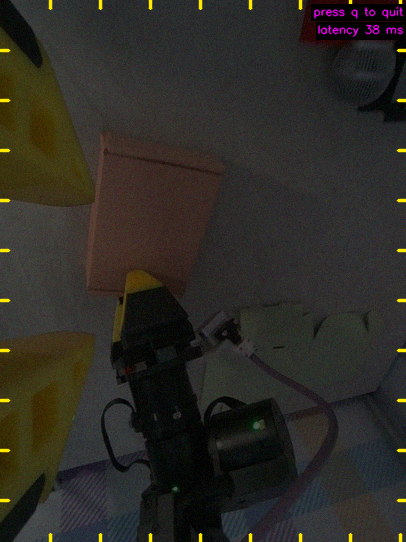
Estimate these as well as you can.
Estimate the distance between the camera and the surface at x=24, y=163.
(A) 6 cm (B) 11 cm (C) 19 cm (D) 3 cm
A
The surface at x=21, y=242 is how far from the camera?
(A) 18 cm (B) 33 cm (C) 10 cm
B
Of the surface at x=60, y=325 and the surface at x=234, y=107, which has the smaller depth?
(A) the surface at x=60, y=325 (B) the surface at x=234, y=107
B
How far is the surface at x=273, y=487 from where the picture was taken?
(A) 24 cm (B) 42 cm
A
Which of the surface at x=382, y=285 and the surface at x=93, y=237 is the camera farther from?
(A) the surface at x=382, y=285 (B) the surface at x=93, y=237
A
